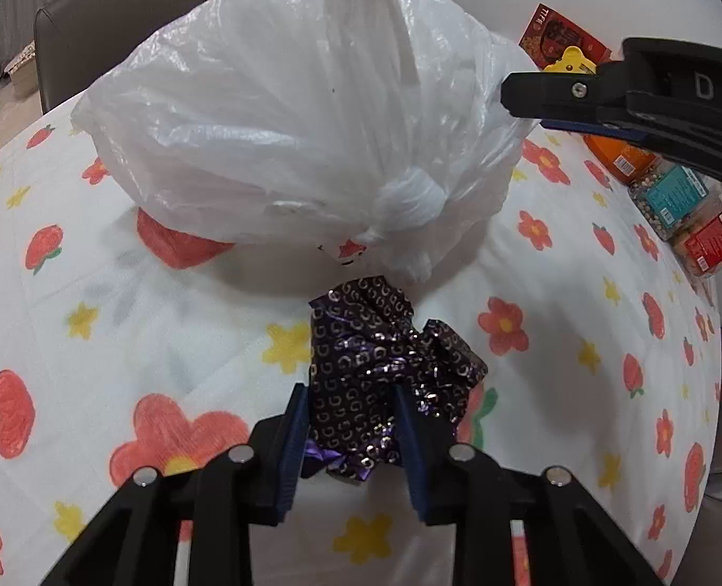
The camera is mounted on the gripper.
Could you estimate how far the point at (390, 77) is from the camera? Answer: 7 centimetres
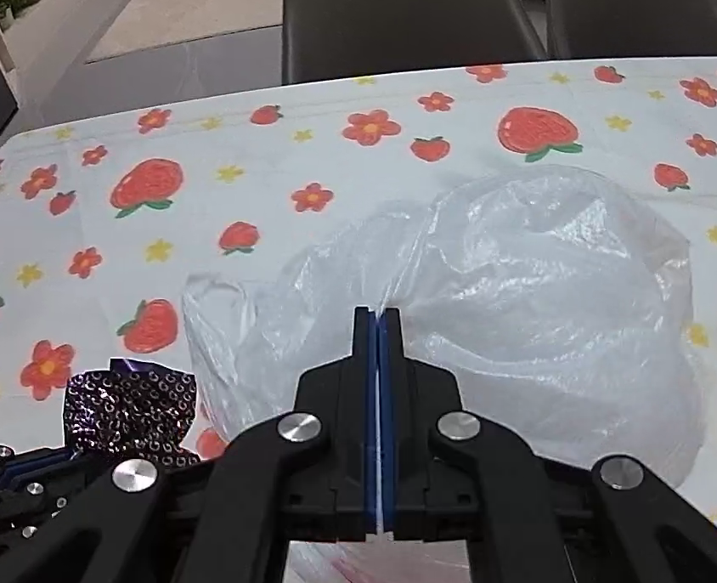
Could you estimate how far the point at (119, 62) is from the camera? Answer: 222 centimetres
